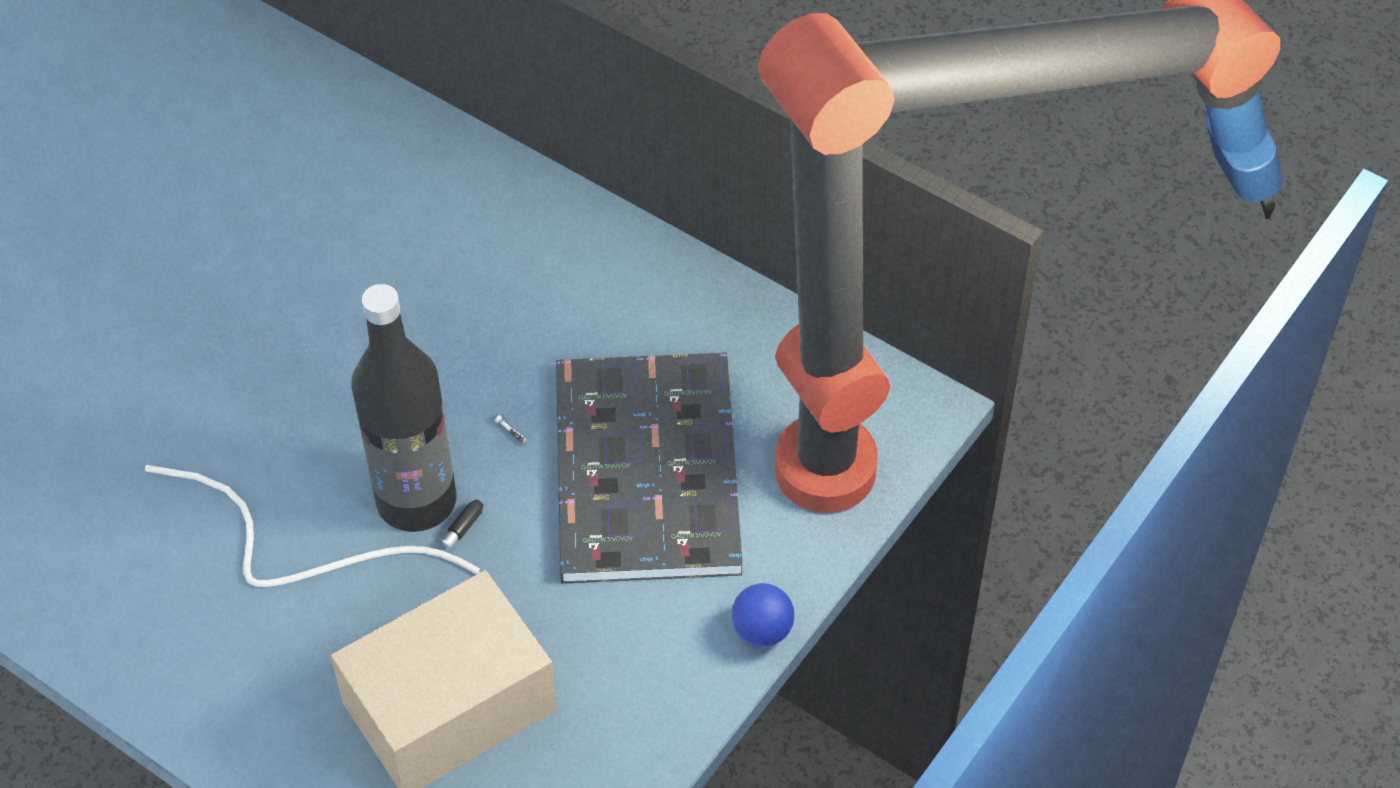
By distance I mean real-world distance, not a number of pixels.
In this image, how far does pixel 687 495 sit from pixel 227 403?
46.1 cm

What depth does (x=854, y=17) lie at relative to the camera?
3737mm

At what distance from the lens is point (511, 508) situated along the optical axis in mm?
2209

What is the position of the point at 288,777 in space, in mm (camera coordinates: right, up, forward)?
(-356, -332, 2046)

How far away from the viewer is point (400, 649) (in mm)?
2021

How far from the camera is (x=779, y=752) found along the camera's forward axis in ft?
9.759

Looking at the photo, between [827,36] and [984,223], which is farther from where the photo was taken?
[984,223]

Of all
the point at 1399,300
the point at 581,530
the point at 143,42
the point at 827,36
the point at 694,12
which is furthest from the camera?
the point at 694,12

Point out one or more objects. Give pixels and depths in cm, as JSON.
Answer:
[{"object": "ball", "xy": [762, 615], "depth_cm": 207.9}, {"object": "plug", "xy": [463, 522], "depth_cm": 218.3}]

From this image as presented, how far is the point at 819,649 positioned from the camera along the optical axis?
286.5cm

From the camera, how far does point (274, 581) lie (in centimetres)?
215.6

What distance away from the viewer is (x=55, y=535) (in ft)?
7.196

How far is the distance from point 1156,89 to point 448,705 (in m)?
2.027

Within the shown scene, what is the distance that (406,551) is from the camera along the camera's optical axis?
7.141ft

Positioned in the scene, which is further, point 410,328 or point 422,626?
point 410,328

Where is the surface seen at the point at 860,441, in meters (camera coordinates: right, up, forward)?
(0.150, -0.044, 2.210)

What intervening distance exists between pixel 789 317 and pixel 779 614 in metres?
0.374

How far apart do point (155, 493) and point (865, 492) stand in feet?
2.185
